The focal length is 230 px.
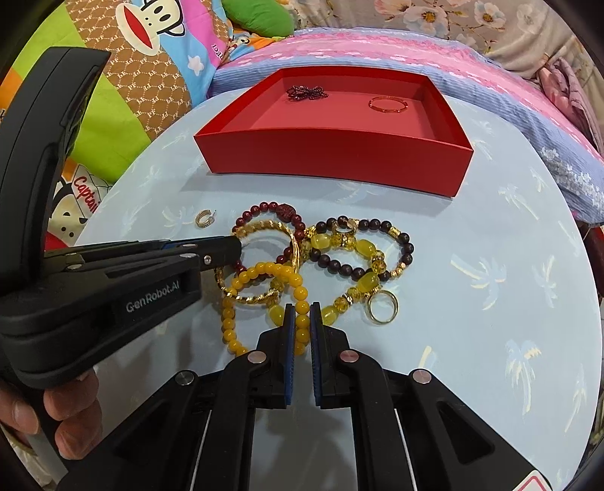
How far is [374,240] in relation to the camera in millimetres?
159

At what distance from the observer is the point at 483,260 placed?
136 millimetres

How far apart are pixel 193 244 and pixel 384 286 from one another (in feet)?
0.379

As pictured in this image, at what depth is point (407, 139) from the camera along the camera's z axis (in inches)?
5.41

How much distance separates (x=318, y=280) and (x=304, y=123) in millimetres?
209

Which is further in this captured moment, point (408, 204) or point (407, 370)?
point (408, 204)

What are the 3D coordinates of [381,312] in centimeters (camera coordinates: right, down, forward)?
(4.7, 3.5, 13.2)

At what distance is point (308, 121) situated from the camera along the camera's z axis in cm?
26.0

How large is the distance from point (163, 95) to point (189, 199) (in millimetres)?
322

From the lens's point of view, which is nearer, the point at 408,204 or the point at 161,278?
the point at 161,278

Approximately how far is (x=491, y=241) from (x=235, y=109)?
295 millimetres

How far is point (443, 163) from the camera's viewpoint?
14.2 cm

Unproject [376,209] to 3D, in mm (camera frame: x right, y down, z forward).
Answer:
(56, -34, 172)

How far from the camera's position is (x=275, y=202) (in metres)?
0.183

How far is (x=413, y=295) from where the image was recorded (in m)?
0.134

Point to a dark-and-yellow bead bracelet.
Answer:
[362, 246]

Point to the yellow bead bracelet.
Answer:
(264, 270)

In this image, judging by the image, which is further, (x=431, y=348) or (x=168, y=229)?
(x=168, y=229)

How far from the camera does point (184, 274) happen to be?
3.29 inches

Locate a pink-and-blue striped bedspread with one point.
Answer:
(377, 49)

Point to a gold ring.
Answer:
[382, 308]
